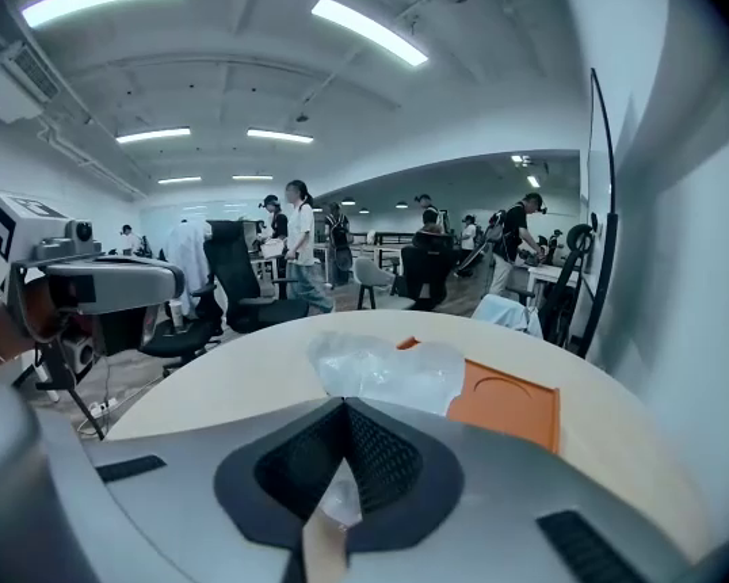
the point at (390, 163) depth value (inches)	139.6
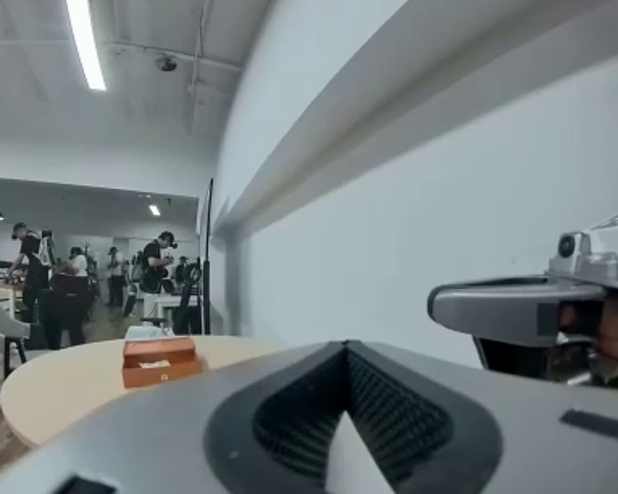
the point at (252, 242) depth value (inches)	66.9
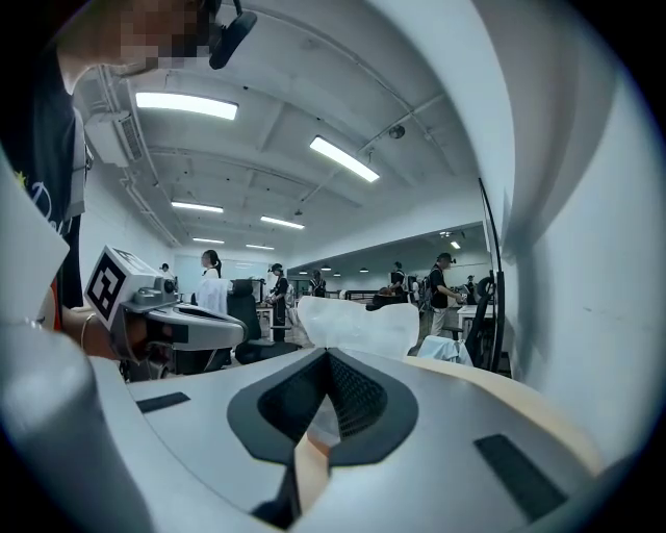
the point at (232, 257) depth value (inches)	198.2
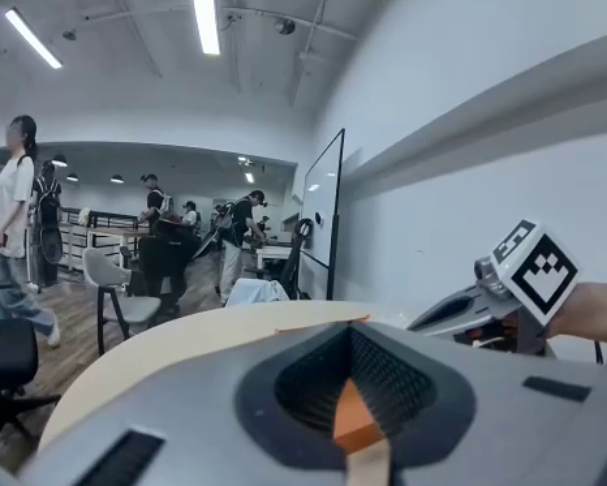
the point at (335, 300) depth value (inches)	73.4
